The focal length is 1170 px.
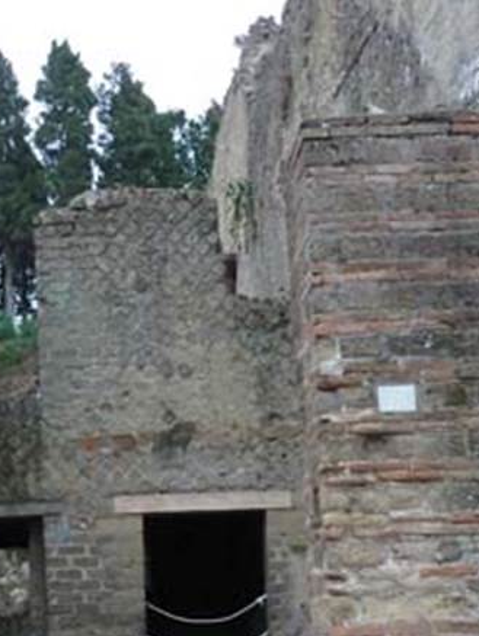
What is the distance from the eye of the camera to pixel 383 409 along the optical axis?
475 cm

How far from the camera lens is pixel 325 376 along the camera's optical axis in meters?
4.78

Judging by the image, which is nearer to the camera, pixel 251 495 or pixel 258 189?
pixel 251 495

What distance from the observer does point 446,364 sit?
483 centimetres

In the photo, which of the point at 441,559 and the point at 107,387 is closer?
the point at 441,559

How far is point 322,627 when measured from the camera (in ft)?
15.4

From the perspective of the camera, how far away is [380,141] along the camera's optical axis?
16.6ft

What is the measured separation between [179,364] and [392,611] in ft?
27.4

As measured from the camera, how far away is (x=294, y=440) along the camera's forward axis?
12.6 metres

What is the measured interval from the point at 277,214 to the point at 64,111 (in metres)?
20.5

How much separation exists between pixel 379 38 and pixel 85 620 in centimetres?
663

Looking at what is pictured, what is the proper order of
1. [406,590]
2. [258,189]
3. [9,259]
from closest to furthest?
1. [406,590]
2. [258,189]
3. [9,259]

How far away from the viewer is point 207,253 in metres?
13.1

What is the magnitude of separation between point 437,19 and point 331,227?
20.4 ft

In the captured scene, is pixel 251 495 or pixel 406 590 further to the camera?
pixel 251 495

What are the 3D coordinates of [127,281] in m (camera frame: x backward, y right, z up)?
(-12.99, -1.24, 0.40)

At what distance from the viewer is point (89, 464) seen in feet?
41.0

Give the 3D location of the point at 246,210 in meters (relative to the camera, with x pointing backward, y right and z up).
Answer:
(-18.20, 0.09, 1.61)

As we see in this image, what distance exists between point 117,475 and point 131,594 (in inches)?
51.2

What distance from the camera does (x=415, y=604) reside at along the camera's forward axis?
456cm

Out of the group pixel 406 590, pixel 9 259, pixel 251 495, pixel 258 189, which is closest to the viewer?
pixel 406 590

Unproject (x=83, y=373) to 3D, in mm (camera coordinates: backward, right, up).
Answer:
(-12726, -1701, -598)

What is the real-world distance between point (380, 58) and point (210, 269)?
279 centimetres
